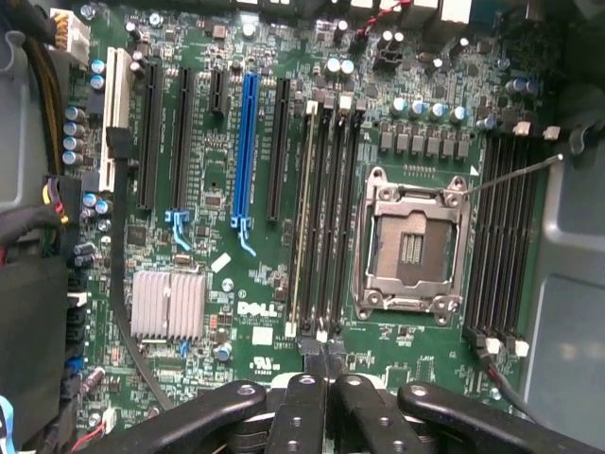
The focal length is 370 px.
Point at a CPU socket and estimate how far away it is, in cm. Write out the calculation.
Position in the image: (410, 253)
Edge pixels: (404, 310), (416, 187)
Apparent span = √((416 - 404)² + (310 - 187)²) = 124 px
Real span ≈ 8.3 cm
Distance = focal length · real span / apparent span = 370 · 8.3 / 124 = 24.8 cm
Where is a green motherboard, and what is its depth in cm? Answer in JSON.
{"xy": [249, 340], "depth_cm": 25.2}
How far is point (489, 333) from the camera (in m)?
0.249
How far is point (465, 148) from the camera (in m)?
0.244
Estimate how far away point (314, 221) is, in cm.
24.4
